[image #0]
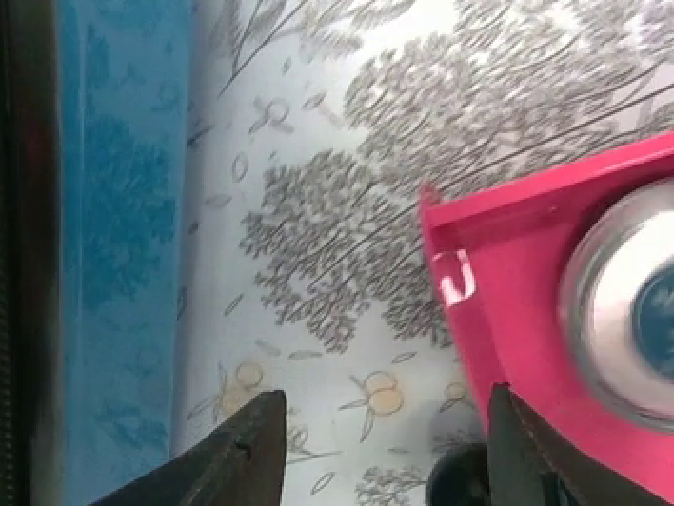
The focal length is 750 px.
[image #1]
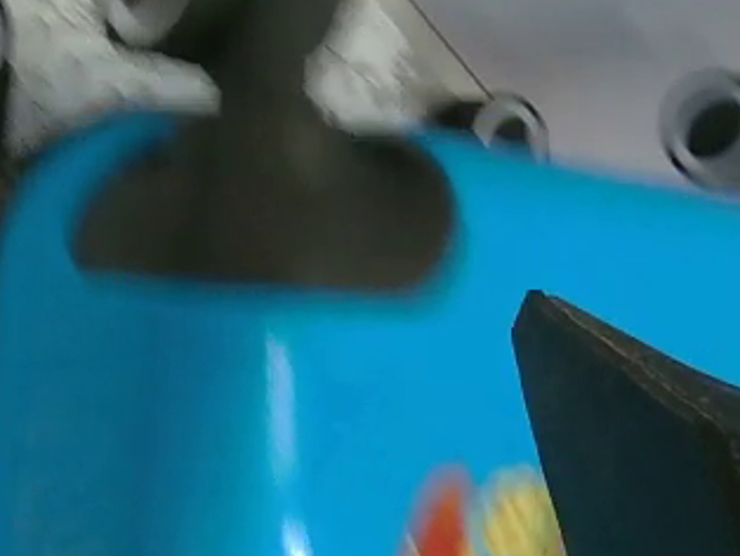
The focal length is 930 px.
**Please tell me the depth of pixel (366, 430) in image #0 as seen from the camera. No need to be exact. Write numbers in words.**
Two hundred thirty-six millimetres

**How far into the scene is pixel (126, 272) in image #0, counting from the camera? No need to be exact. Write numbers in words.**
Two hundred twenty-three millimetres

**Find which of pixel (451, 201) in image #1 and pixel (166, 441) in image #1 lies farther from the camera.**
Pixel (451, 201) in image #1

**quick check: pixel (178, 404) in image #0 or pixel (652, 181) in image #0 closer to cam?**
Pixel (652, 181) in image #0

